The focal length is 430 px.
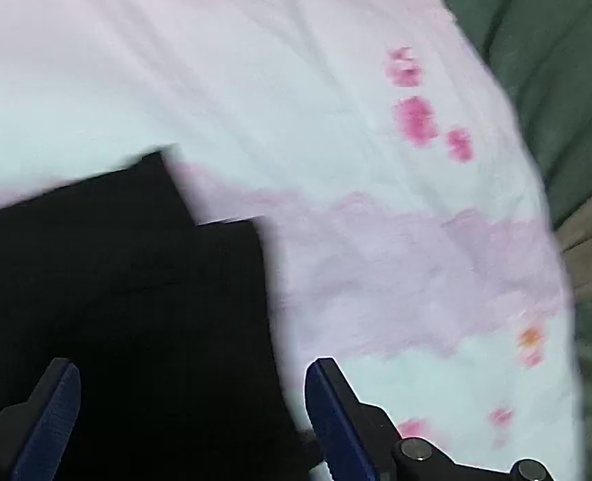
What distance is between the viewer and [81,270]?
0.19 m

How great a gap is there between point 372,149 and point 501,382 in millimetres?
258

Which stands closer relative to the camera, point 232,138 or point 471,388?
point 232,138

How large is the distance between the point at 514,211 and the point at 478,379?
7.07 inches

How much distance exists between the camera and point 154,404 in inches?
7.89

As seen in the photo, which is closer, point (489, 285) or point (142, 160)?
point (142, 160)

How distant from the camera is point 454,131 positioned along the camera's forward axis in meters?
0.38

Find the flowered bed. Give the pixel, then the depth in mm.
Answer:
(59, 50), 225 mm

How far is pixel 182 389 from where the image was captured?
8.15 inches

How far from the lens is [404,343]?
32.0 centimetres

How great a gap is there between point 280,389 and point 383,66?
0.917 feet

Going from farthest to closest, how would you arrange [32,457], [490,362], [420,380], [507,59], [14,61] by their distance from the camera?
[507,59] > [490,362] > [420,380] > [14,61] > [32,457]

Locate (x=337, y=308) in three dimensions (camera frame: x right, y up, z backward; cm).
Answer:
(2.9, -4.6, -28.9)

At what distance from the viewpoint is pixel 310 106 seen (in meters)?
0.30

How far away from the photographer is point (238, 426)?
0.22 meters

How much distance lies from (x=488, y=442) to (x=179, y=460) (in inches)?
11.54

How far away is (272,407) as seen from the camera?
23.1 cm

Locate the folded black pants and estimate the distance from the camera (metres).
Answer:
[138, 375], 0.198 metres

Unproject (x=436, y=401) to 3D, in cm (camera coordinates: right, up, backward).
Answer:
(12.0, -12.6, -31.8)
